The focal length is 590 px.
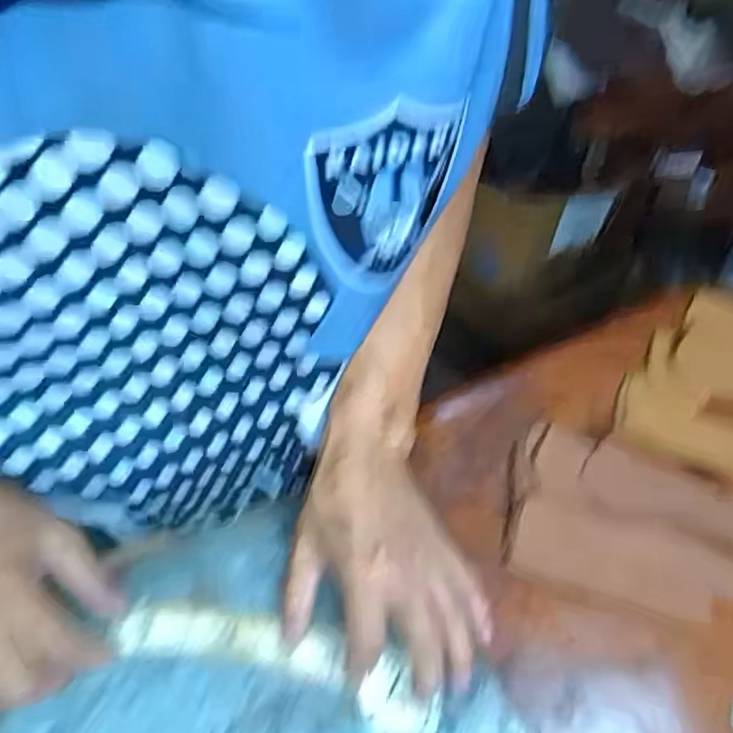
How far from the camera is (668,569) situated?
1.263ft

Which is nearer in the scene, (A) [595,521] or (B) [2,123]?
(B) [2,123]

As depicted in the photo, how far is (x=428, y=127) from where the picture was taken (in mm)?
224

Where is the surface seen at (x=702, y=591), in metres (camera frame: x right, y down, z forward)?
(0.220, 0.148, 0.373)

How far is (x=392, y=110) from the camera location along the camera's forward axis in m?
0.216

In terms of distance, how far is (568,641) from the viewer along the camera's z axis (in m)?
0.360

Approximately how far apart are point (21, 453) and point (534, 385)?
369 millimetres

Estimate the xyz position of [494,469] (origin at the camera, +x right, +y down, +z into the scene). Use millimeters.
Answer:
(94, 79, 435)

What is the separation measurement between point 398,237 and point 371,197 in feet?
0.071

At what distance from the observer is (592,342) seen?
20.22 inches

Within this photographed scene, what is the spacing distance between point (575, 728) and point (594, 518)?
0.139 metres

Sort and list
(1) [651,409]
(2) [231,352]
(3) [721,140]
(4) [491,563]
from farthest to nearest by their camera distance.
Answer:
(3) [721,140]
(1) [651,409]
(4) [491,563]
(2) [231,352]

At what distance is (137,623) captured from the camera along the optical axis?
0.337 meters

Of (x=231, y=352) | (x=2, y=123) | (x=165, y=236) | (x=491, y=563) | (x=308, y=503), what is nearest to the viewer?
(x=2, y=123)

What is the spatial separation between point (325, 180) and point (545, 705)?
319mm

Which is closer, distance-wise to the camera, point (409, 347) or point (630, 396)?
point (409, 347)

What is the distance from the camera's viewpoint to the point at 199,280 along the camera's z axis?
0.234 m

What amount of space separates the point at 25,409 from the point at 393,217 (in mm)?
169

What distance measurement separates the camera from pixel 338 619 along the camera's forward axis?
35.2 centimetres

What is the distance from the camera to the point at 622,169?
152.5 centimetres

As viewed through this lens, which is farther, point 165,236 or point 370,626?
point 370,626

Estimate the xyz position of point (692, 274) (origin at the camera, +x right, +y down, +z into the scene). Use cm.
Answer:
(69.6, -18.3, 134.2)

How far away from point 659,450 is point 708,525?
6.5 cm
